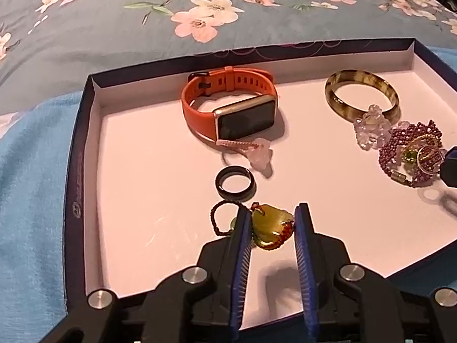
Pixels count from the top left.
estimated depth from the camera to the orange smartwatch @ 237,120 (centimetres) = 19.2
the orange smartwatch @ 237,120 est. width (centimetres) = 6.1
